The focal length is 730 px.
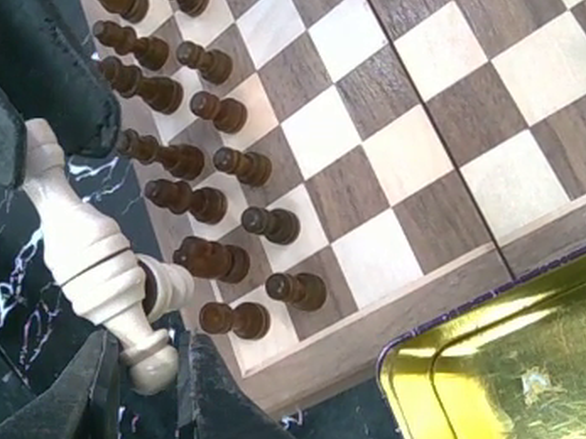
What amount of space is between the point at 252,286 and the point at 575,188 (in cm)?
13.5

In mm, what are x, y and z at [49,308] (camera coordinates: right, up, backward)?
(-149, -54, -432)

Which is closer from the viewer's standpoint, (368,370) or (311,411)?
(368,370)

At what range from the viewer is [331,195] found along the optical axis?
0.311 m

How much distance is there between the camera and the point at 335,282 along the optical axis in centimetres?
30.3

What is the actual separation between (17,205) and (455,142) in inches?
11.77

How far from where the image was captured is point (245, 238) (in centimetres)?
33.1

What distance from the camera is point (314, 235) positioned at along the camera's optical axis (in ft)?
1.025

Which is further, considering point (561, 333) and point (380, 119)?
point (380, 119)

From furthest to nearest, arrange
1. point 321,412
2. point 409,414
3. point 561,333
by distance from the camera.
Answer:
point 321,412 > point 561,333 > point 409,414

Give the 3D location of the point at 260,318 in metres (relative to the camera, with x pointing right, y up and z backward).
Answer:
(-0.015, -0.043, -0.315)

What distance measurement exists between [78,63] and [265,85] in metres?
0.191

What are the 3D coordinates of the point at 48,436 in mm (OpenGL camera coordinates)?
(-30, -27, -86)

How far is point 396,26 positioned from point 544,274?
125 mm

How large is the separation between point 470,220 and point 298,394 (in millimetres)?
98

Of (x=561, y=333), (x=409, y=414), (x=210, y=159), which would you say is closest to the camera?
(x=409, y=414)

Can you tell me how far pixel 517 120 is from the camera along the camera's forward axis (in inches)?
10.87

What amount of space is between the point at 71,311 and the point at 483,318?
0.828ft

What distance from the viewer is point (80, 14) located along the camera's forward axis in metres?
0.456

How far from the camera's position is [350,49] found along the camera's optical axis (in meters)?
0.318

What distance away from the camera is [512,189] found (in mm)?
273

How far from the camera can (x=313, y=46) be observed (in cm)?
32.8

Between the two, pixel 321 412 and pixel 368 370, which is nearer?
pixel 368 370
